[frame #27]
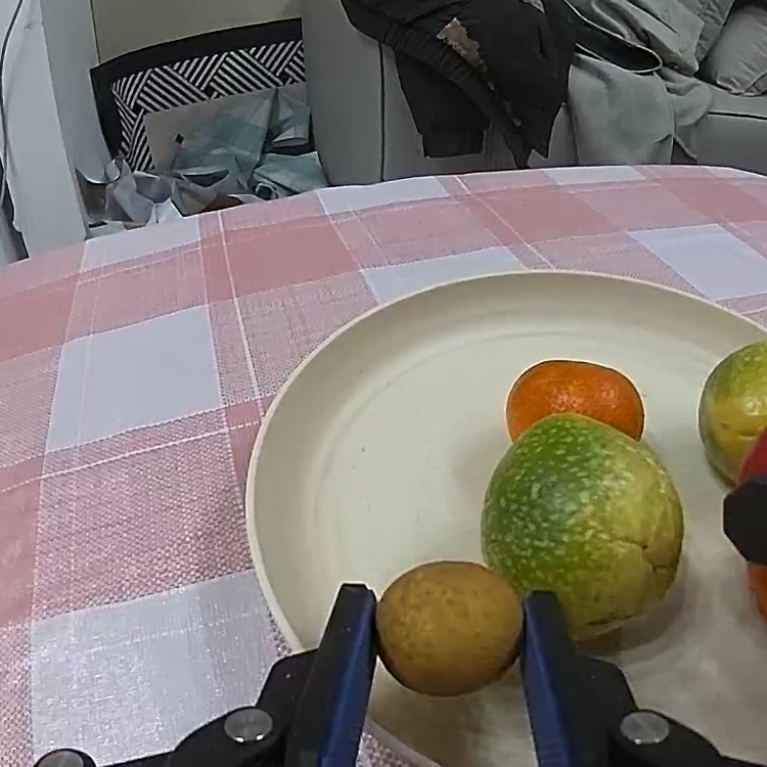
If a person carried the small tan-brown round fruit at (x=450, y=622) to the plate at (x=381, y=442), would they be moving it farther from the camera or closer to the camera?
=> farther
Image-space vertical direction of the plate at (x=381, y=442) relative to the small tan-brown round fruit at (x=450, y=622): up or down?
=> up
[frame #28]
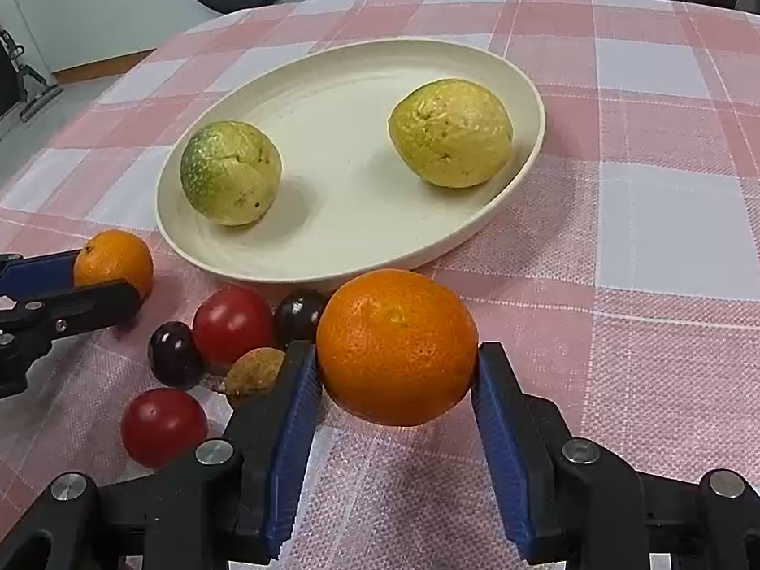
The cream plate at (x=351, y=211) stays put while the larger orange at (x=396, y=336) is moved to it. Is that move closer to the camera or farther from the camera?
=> farther
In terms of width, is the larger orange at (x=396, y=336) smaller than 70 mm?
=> Yes
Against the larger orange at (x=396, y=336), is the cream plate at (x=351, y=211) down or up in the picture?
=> up
